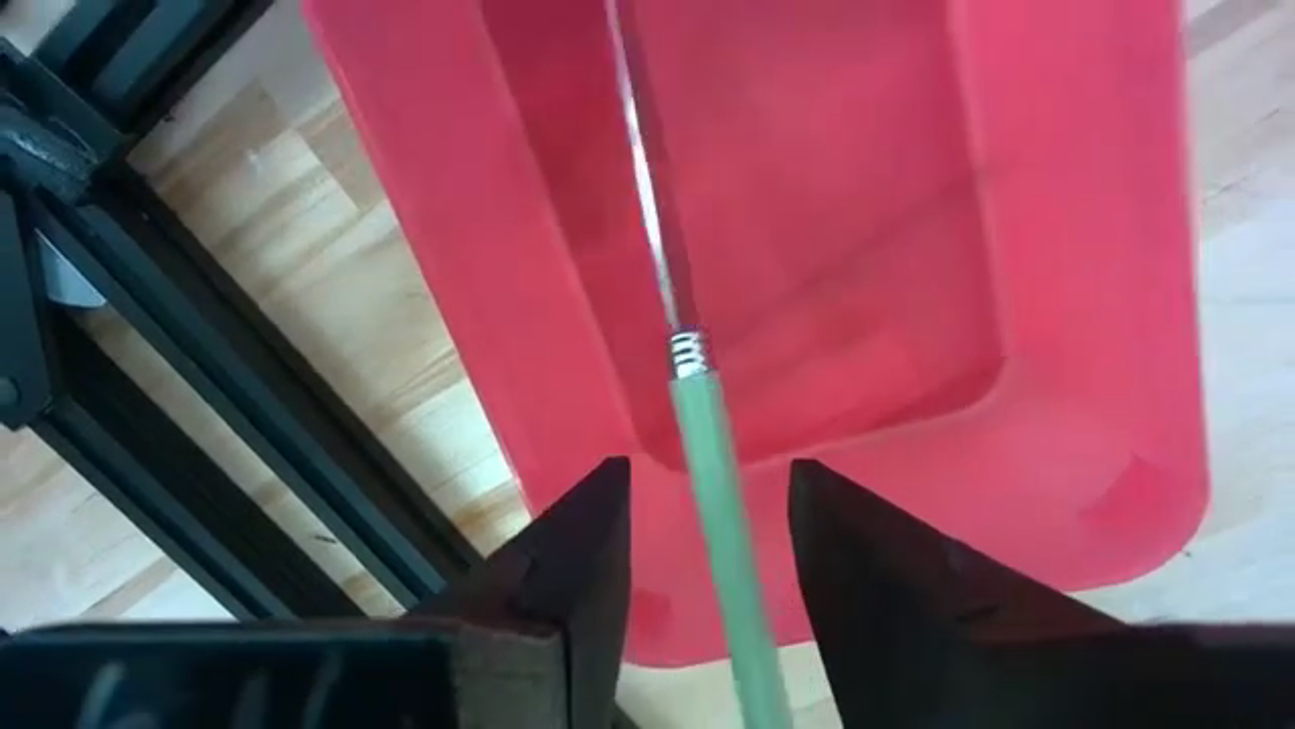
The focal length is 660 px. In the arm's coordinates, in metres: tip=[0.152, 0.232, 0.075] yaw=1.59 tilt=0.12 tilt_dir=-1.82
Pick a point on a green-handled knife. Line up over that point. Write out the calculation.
Green-handled knife: pixel (697, 414)
Going straight down, the gripper lands at: (716, 448)
Offset right in the picture ≈ -0.004 m
Offset up in the picture ≈ 0.006 m
Picture right, in the arm's axes = (cos(yaw), sin(yaw)) = (cos(1.59), sin(1.59)) = (-0.019, 1.000)
Picture up, in the arm's axes = (-sin(yaw), cos(yaw)) = (-1.000, -0.019)
Move = offset right · picture right + offset up · picture up = -0.004 · (-0.019, 1.000) + 0.006 · (-1.000, -0.019) = (-0.006, -0.004) m
Goal = tip + move = (0.152, 0.232) + (-0.006, -0.004) = (0.146, 0.228) m
Length of the move = √((-0.006)² + (-0.004)²) = 0.007 m
Lined up already (within 0.02 m)? 0.007 < 0.02, so yes
